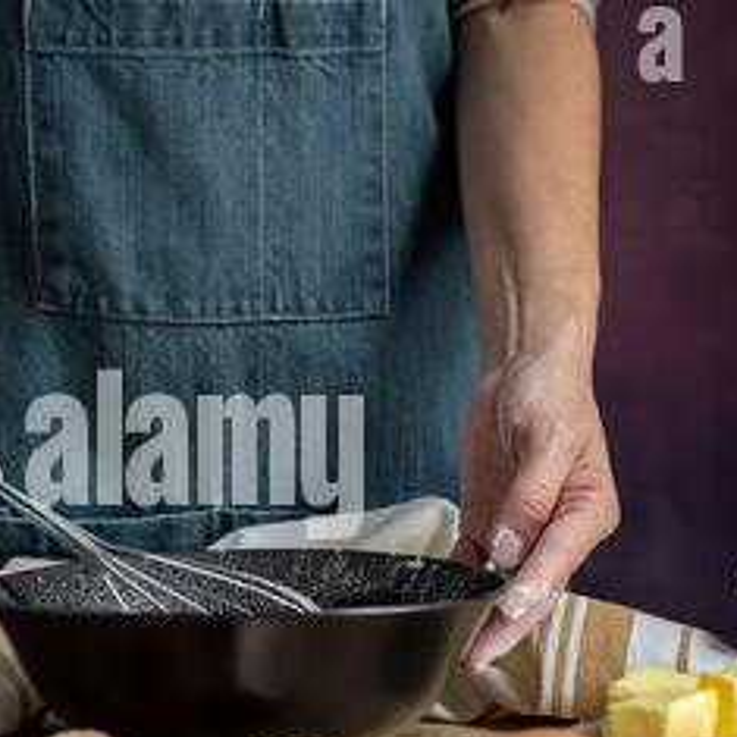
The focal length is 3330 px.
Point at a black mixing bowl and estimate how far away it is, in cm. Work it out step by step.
Position in the image: (249, 657)
Endpoints: (29, 669), (481, 625)
Apparent span = √((481 − 29)² + (669 − 625)²) = 454 px
Physical span ≈ 17.0 cm
Depth = focal length × physical span / apparent span = 3330 × 17.0 / 454 = 124.7 cm
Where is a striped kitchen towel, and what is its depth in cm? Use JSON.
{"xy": [418, 531], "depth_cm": 150.4}
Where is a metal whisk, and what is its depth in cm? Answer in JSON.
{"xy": [86, 547], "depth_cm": 133.3}
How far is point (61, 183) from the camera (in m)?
1.668
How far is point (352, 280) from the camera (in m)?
1.678
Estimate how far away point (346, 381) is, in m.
1.680
